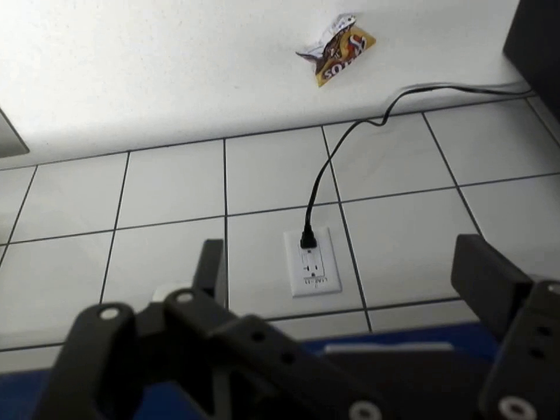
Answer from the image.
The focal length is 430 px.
How much distance separates the camera from the point at (267, 125), in mm? Reply in plain English. Close to 860 mm.
Is the point at (417, 133) located more distant from the camera compared to the point at (558, 18)? Return a boolean. True
What's the range from the camera to the point at (97, 130), in mm? Reply in plain English. Depth: 828 mm.
